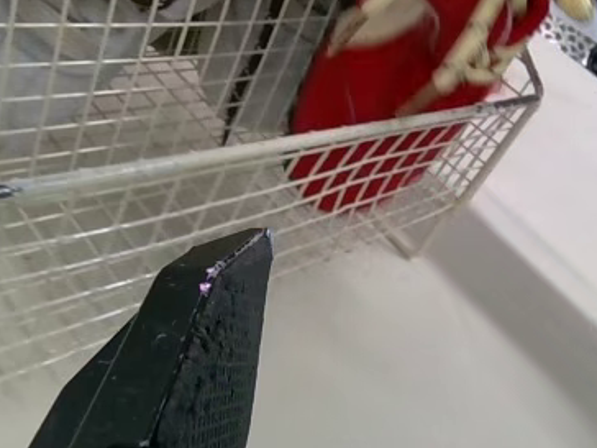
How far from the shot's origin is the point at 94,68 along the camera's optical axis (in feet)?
0.711

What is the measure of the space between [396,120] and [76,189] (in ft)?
0.389

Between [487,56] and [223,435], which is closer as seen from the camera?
[223,435]

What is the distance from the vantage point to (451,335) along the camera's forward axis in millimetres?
304

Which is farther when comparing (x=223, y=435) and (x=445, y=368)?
(x=445, y=368)

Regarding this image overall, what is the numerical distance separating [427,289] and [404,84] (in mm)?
120

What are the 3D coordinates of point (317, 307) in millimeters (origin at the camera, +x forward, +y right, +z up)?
(285, 9, -36)

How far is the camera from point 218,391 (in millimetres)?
76

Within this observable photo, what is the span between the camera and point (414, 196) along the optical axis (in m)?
0.352

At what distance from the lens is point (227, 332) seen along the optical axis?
0.080 metres

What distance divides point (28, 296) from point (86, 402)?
0.609 ft

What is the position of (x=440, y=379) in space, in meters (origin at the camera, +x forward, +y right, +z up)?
(0.281, 0.062, -0.068)

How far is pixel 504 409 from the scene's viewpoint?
28.2cm

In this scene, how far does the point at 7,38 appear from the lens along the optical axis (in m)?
0.197

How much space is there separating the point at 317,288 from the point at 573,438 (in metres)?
0.135

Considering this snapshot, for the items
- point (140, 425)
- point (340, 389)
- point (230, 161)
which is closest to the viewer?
point (140, 425)

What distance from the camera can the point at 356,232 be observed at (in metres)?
0.331

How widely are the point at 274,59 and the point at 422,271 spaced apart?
138mm

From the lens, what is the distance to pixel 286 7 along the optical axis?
23.1cm

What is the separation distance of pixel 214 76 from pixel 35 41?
0.072 meters

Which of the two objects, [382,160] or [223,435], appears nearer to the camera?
[223,435]

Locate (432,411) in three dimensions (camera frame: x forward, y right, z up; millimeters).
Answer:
(267, 55, -77)

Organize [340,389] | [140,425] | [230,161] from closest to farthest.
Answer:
[140,425] < [230,161] < [340,389]
